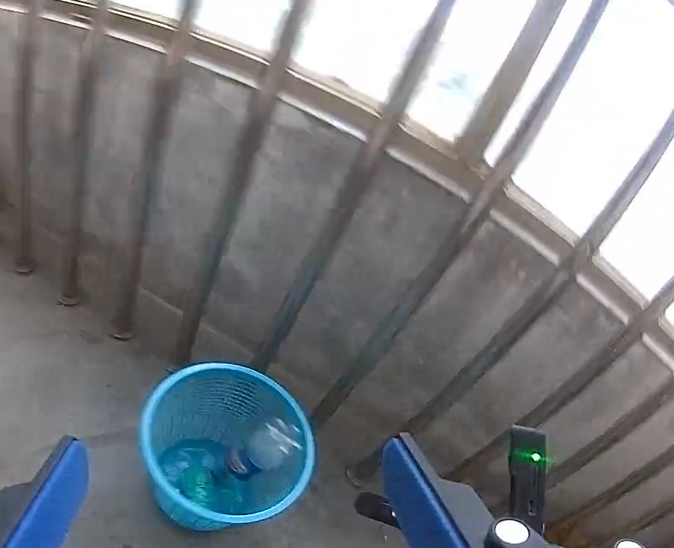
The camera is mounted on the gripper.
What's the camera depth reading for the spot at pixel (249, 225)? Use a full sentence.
From the lens, the spot at pixel (249, 225) is about 812 millimeters away.
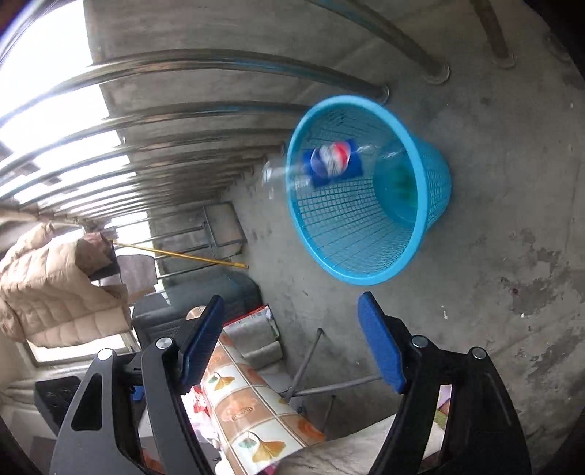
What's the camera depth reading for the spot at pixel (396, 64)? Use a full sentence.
From the lens, the spot at pixel (396, 64) is about 304 millimeters away.
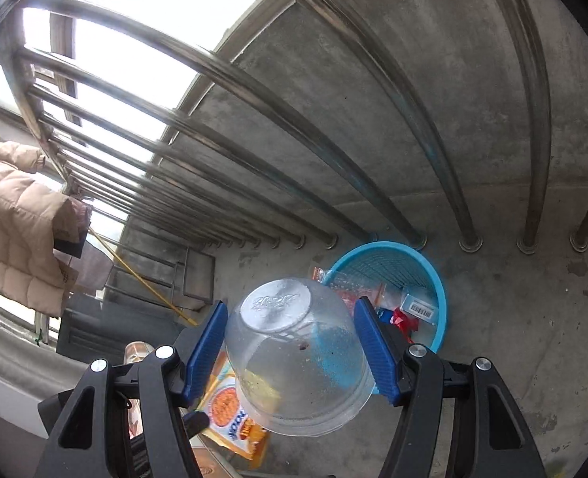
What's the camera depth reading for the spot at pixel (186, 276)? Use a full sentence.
From the lens, the spot at pixel (186, 276) is about 1217 millimeters away.
